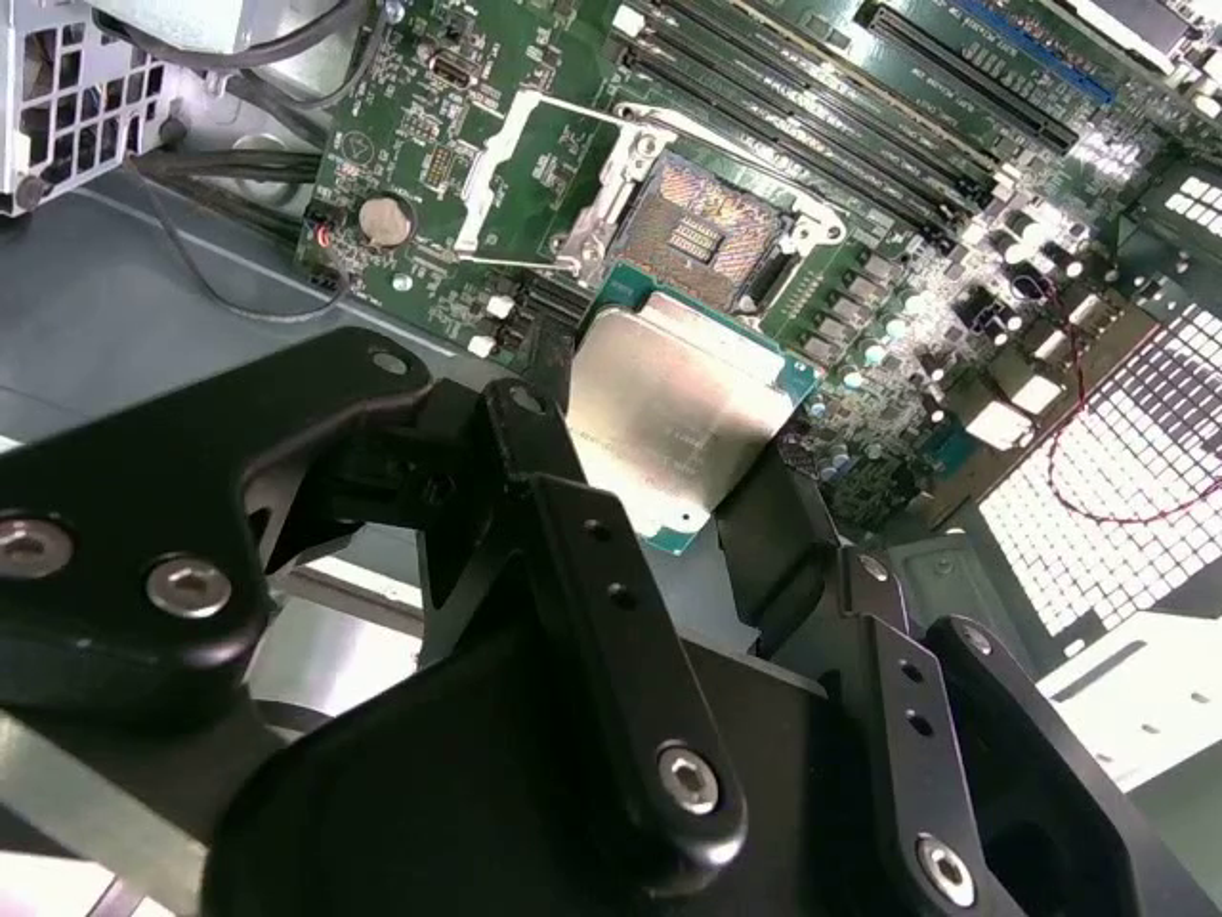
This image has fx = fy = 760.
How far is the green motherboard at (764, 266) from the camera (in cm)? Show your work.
Physical size: about 32.8 cm
Edge pixels: (306, 266), (1112, 266)
Apparent size = 1112 - 306 = 806 px
Distance from the camera = focal length * physical size / apparent size = 760 * 32.8 / 806 = 30.9 cm
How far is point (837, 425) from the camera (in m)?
0.353
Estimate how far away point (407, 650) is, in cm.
43.2
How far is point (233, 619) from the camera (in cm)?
6.2
